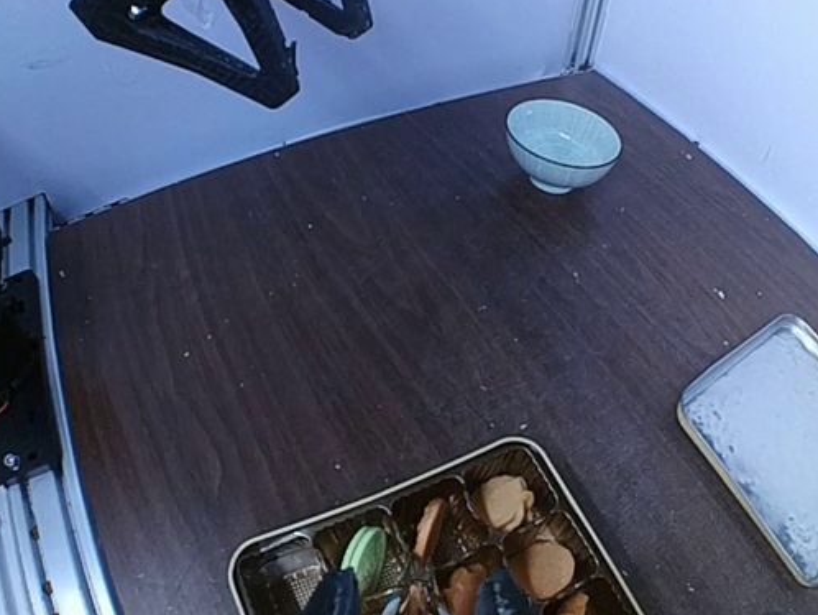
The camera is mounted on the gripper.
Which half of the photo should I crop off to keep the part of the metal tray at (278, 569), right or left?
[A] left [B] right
[B]
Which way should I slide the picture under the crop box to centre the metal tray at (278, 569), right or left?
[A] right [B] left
[A]
